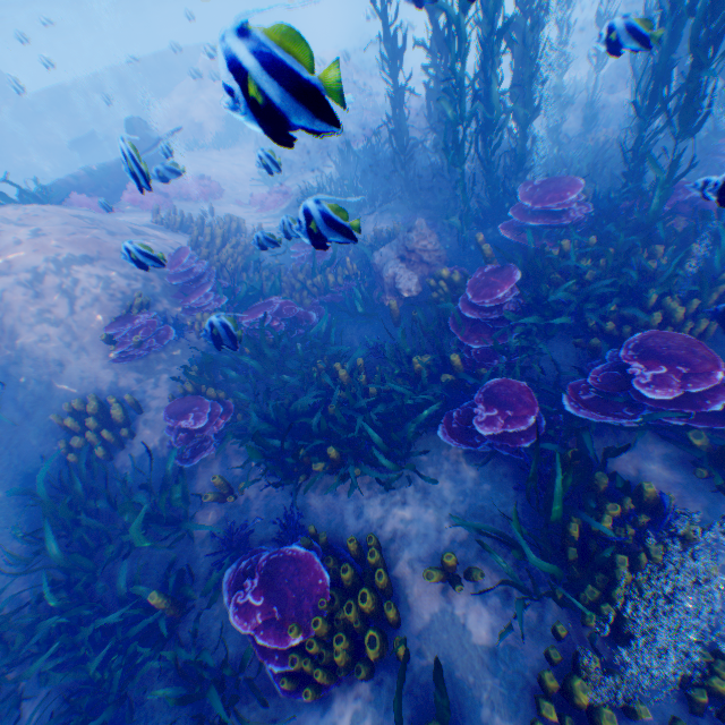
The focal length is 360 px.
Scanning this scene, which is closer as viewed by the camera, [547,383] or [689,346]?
[689,346]

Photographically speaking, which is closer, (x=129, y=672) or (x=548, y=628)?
(x=548, y=628)

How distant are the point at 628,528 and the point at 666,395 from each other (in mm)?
1553

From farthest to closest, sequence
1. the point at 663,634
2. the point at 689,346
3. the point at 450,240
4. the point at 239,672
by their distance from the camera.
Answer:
the point at 450,240 > the point at 689,346 > the point at 239,672 > the point at 663,634

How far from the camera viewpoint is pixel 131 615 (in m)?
4.61

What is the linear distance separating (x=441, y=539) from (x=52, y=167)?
1295 inches

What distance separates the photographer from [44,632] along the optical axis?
4441 millimetres

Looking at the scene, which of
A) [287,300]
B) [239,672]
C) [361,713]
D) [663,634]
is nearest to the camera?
[663,634]

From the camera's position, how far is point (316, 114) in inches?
68.6

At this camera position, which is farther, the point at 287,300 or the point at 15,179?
the point at 15,179

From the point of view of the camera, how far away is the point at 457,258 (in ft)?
28.3

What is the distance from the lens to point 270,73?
167cm

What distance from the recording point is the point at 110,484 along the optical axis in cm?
602

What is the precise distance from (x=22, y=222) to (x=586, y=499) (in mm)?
11383

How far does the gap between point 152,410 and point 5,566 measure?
2.88 meters

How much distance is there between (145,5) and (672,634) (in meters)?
70.8

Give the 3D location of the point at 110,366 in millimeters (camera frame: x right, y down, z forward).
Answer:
(-4924, 77, 7082)

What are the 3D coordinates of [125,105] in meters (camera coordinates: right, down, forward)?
(-16.82, -18.18, 25.69)

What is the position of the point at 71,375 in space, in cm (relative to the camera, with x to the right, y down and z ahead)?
(-548, 25, 684)

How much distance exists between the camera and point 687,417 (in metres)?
4.27

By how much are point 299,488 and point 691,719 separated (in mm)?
4636

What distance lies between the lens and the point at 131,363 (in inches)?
285

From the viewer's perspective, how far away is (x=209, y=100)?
22547mm
